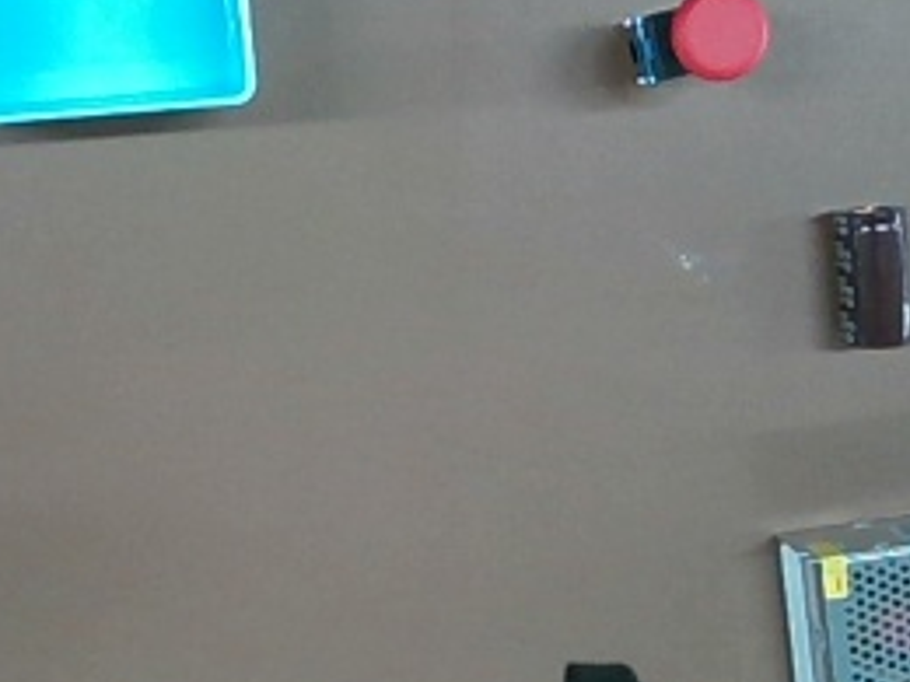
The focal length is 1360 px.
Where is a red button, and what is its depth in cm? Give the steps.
Position in the image: (722, 33)
Endpoints: (673, 33), (768, 33)
Apparent span = 768 - 673 = 95 px
Real span ≈ 3.8 cm
Depth = focal length * real span / apparent span = 1360 * 3.8 / 95 = 54.4 cm
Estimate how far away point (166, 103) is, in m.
0.557
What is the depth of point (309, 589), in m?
0.625
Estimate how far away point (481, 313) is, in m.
0.619
